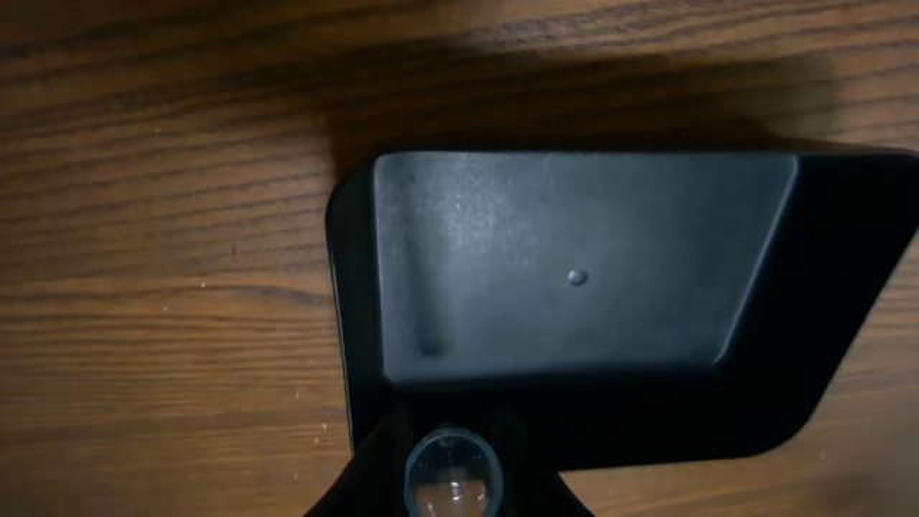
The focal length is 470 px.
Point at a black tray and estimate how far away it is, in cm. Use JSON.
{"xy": [623, 295], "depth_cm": 19.6}
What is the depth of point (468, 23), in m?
0.14
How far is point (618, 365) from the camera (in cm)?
21.3
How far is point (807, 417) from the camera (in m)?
0.18
